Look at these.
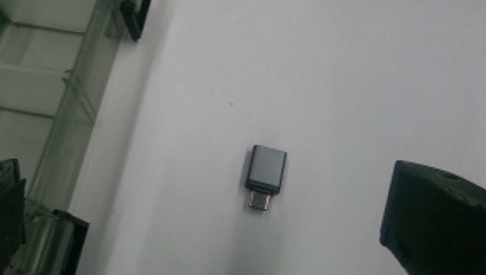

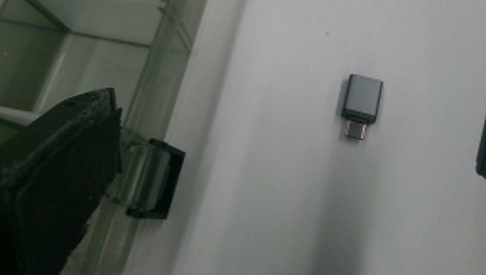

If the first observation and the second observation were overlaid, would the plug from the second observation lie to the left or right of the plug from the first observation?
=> right
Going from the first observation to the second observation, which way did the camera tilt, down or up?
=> down
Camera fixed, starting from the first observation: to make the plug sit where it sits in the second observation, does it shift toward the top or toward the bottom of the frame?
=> toward the top
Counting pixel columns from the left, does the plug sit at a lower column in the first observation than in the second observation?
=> yes
